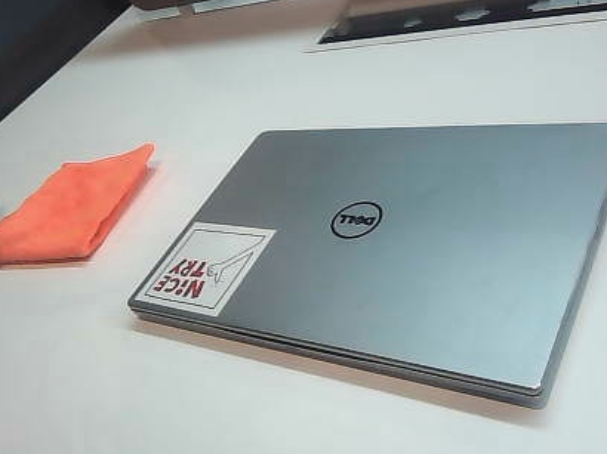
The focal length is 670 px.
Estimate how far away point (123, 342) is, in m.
0.541
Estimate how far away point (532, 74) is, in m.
0.587
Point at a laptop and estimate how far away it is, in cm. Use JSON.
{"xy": [415, 253], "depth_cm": 45.4}
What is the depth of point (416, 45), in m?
0.711
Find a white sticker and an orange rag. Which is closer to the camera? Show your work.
White sticker: at (213, 256), depth ≈ 54.3 cm
Orange rag: at (65, 219), depth ≈ 70.5 cm
Comparison: 54.3 < 70.5
Closer: white sticker
